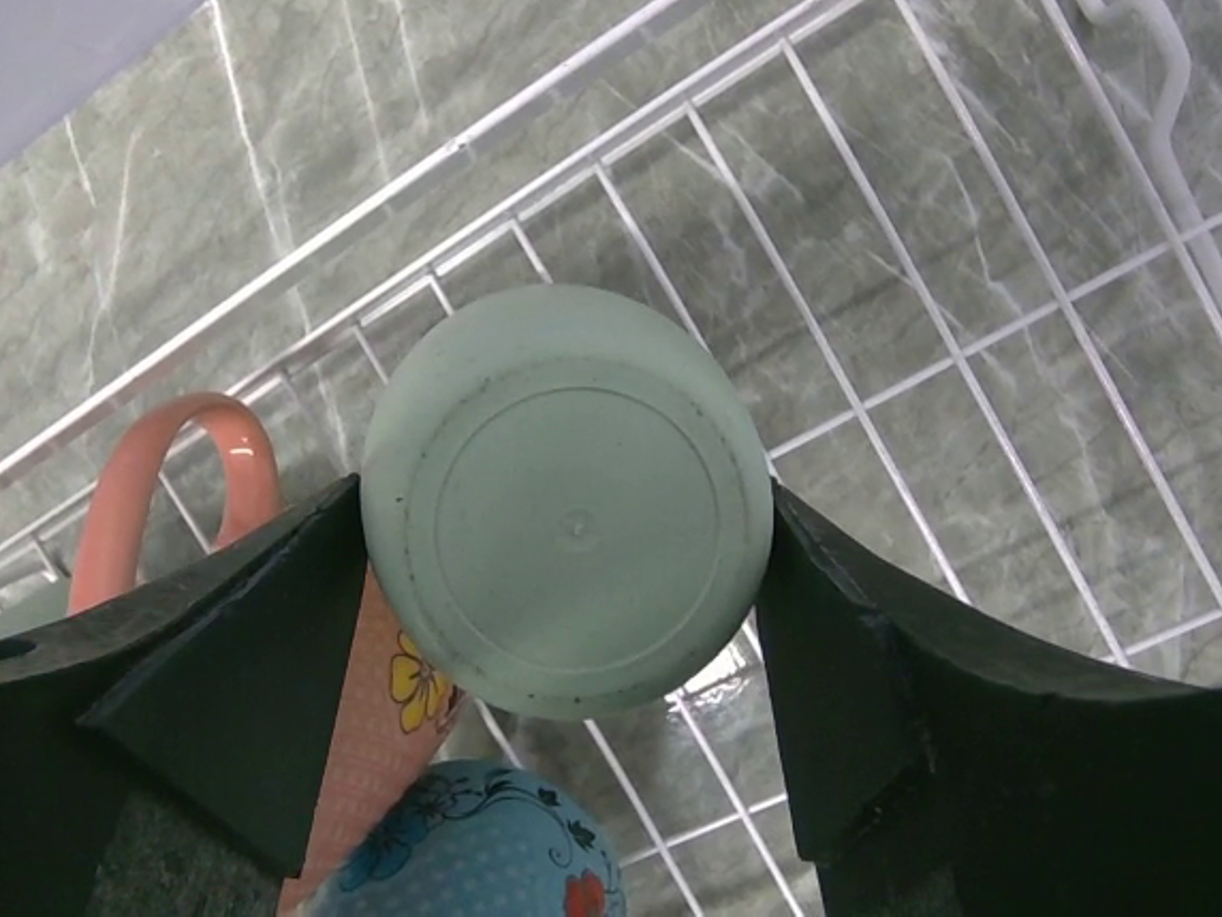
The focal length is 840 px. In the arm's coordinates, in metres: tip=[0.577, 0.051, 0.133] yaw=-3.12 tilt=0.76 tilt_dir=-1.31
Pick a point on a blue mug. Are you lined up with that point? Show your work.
Blue mug: at (481, 836)
Going straight down, the gripper lands at: (556, 503)
Offset right in the picture ≈ -0.031 m
Offset up in the picture ≈ -0.098 m
Picture right, in the arm's axes = (cos(yaw), sin(yaw)) = (cos(-3.12), sin(-3.12)) = (-1.000, -0.022)
Picture up, in the arm's axes = (-sin(yaw), cos(yaw)) = (0.022, -1.000)
Move = offset right × picture right + offset up × picture up = -0.031 × (-1.000, -0.022) + (-0.098) × (0.022, -1.000) = (0.029, 0.099) m
Goal = tip + move = (0.577, 0.051) + (0.029, 0.099) = (0.606, 0.150) m
Length of the move = √(0.029² + 0.099²) = 0.103 m
Lined up (within 0.02 m)? 0.103 ≥ 0.02, so no
